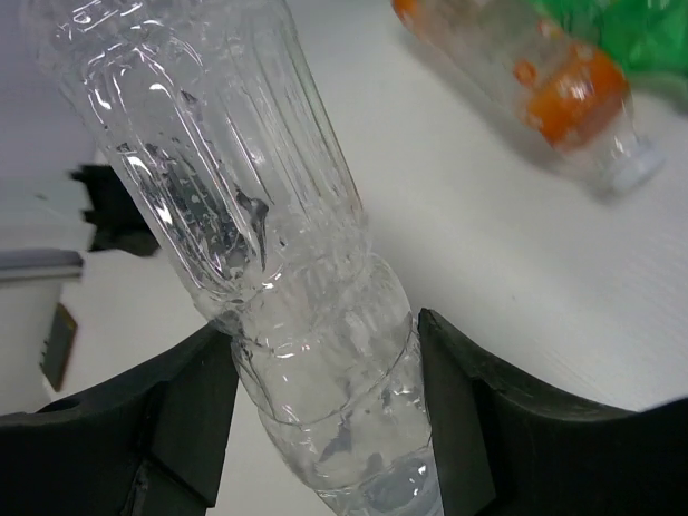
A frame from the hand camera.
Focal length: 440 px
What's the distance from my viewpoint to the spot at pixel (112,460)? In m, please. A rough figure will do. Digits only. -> 0.07
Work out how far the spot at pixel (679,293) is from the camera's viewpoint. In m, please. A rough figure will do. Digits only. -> 0.27
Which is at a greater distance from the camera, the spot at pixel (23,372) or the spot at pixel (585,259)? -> spot at pixel (23,372)
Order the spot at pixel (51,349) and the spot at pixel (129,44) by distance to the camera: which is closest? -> spot at pixel (129,44)
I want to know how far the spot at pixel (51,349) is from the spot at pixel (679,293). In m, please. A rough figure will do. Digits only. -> 1.02
